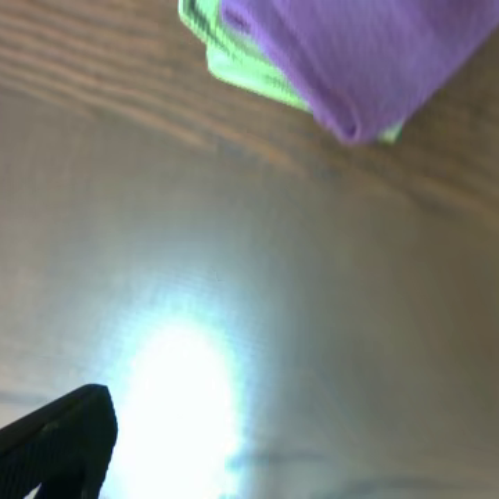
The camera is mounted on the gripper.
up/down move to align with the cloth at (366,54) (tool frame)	up: 0.06 meters
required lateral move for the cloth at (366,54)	right
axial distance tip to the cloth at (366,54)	0.18 meters
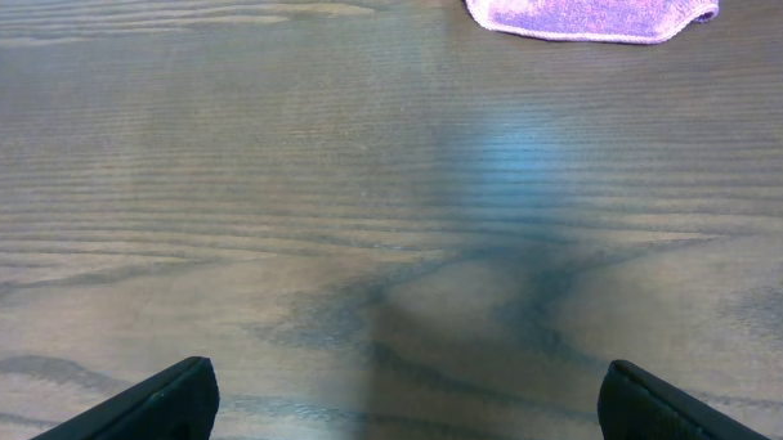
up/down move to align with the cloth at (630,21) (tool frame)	up: 0.08 meters
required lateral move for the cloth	right
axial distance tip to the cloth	0.21 meters
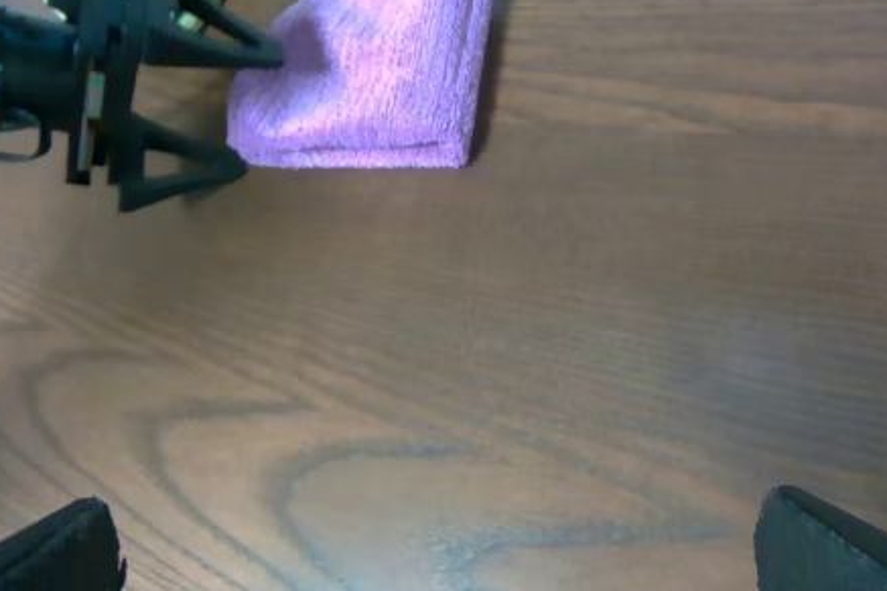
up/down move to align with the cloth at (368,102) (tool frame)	up: 0.02 meters
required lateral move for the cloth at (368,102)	left
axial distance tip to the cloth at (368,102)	0.30 meters
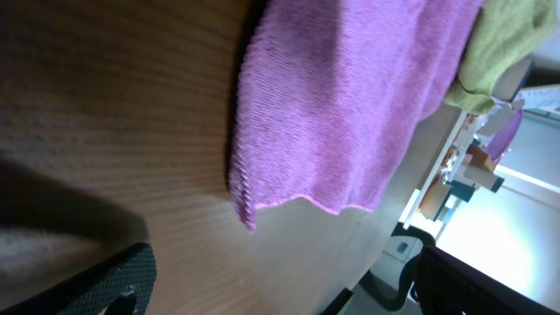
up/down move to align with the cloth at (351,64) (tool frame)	up: 0.05 meters
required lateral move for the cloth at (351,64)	right
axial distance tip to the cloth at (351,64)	0.07 meters
